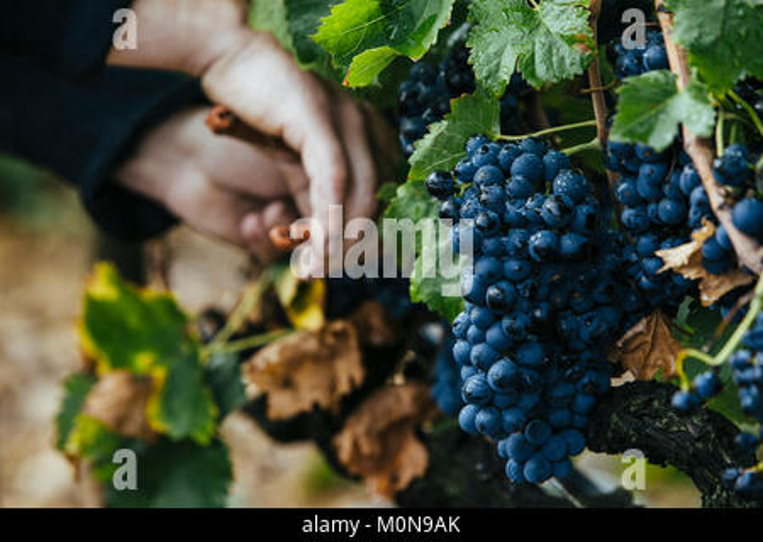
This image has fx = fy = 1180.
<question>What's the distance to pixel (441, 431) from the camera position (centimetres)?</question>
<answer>81.1 cm</answer>
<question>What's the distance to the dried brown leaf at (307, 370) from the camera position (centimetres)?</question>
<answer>80.0 cm</answer>
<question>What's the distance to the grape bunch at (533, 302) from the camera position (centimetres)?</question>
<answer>56.9 cm</answer>
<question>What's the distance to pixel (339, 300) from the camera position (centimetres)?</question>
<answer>81.8 cm</answer>
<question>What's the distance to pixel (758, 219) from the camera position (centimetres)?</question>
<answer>51.8 cm</answer>
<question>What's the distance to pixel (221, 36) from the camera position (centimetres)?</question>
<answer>74.3 cm</answer>
